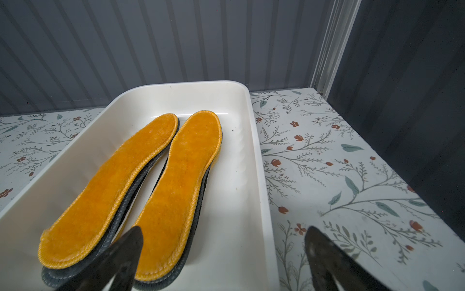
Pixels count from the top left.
Input: Question for the scene: gripper goes 0.69 inches ahead in its facing direction — is the orange insole seen at (x=68, y=240) still beyond it?
Output: yes
Input: In this wrist-cam shot, should you move up or down to point straight at the orange insole seen at (x=68, y=240)?
Output: Down.
Input: Determine the left-right offset of the orange insole seen at (x=68, y=240) from the fingertips.
Output: Around 6.1 inches to the left.
